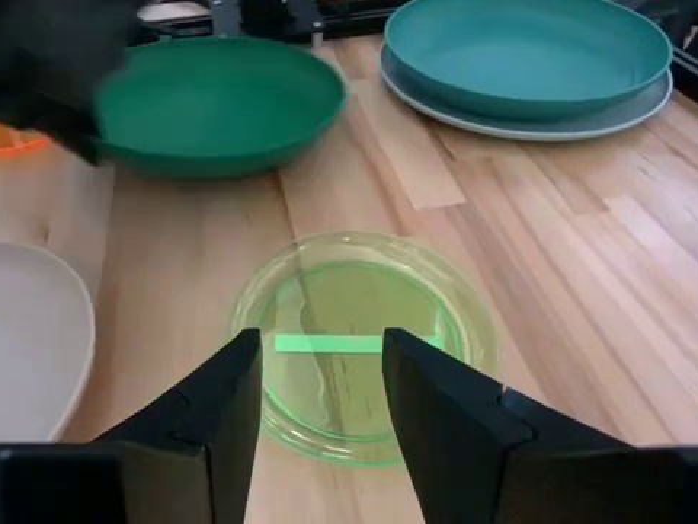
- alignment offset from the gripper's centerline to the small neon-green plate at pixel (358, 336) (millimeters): right 32, down 81
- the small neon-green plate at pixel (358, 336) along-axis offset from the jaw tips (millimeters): 150
